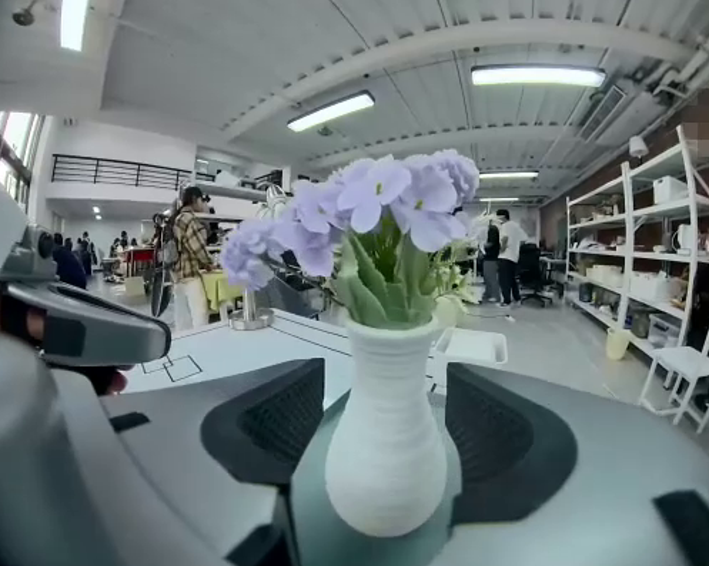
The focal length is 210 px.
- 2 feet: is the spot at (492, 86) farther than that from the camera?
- Yes
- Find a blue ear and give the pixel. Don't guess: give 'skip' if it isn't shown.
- skip
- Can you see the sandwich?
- No
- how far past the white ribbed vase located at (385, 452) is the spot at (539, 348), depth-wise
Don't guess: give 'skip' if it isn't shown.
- Measured from the camera, the spot at (539, 348) sits behind the white ribbed vase located at (385, 452) by 5.1 feet.
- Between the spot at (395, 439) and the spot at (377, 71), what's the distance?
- Taking depth into account, the spot at (395, 439) and the spot at (377, 71) are 9.1 feet apart.
